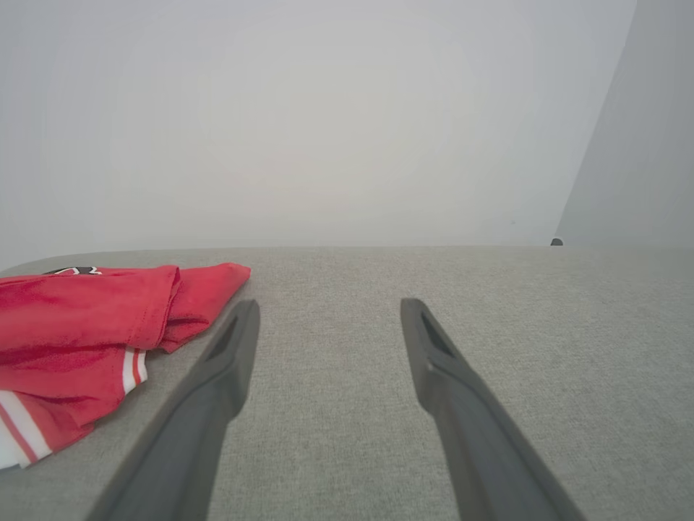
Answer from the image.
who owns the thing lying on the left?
can't tell from the photo

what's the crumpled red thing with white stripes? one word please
garment

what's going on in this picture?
a gripper with two dark grey fingers is over a grey fabric-like surface, with a crumpled red and white garment on the left and a plain pale wall behind.

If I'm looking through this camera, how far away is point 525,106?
Roughly 65.7 centimetres from the viewpoint.

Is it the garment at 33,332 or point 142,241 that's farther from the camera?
Point 142,241 lies farther out.

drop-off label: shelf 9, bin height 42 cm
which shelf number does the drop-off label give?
the label says shelf 9.

